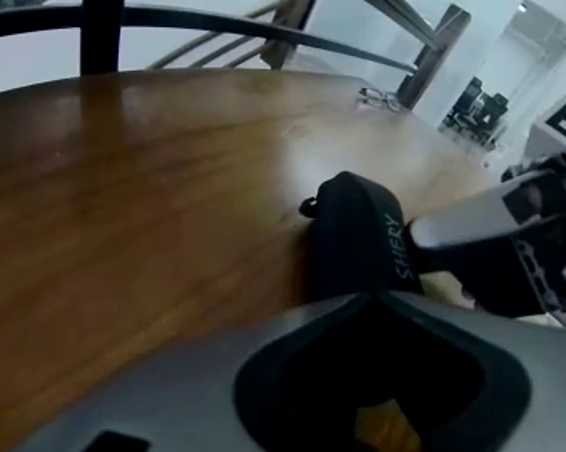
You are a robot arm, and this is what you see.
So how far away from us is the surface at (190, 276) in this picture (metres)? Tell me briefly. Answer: About 0.159 m.
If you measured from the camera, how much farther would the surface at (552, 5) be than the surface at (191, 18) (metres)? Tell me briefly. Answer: About 0.493 m.
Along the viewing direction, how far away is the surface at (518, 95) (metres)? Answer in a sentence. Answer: It's 2.771 m away.
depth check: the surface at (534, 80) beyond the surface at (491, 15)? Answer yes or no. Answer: yes
